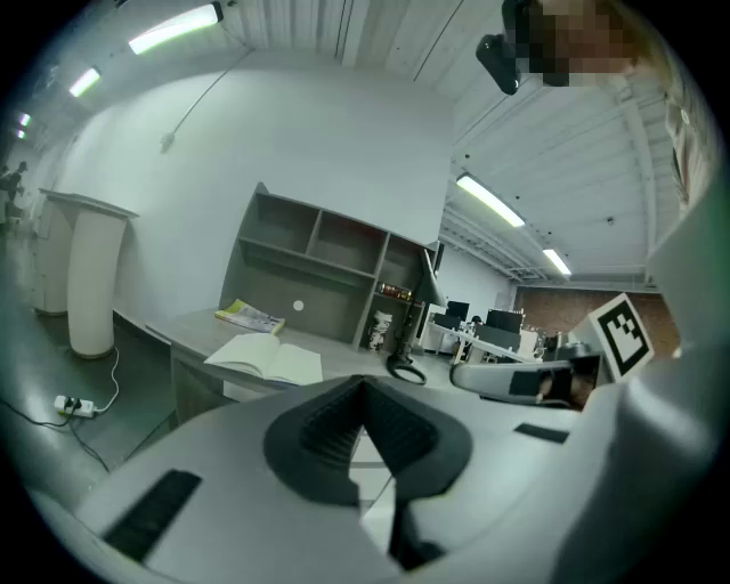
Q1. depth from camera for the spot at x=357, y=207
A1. 0.835 meters

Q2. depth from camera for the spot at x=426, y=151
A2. 0.908 meters

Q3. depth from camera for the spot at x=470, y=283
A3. 3.762 meters

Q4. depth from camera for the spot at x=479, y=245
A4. 3.462 meters

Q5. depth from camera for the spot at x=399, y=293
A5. 0.726 meters

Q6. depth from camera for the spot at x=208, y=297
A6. 0.701 meters

